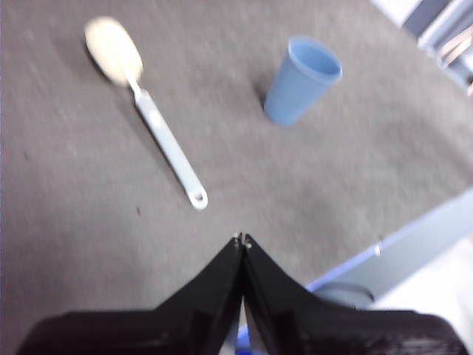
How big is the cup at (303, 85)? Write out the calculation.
True size ≈ 12.4 cm
Edge pixels: (287, 125), (321, 44)
Size in pixels = √((321 - 287)² + (125 - 44)²) = 88 px
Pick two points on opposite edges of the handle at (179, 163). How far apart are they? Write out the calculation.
True size ≈ 16.4 cm
Edge pixels: (139, 92), (204, 208)
Size in pixels = √((204 - 139)² + (208 - 92)²) = 133 px
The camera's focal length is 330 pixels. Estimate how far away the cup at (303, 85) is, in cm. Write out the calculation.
Depth = focal length · true size / size in pixels = 330 · 12.4 / 88 = 46.5 cm
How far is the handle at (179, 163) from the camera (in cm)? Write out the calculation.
Depth = focal length · true size / size in pixels = 330 · 16.4 / 133 = 40.7 cm
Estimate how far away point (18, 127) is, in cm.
34.5
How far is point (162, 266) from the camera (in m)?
0.321
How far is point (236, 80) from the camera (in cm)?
52.6
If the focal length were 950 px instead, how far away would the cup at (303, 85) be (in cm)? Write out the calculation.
Depth = focal length · true size / size in pixels = 950 · 12.4 / 88 = 133.9 cm
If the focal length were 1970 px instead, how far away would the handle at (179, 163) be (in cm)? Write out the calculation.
Depth = focal length · true size / size in pixels = 1970 · 16.4 / 133 = 242.9 cm
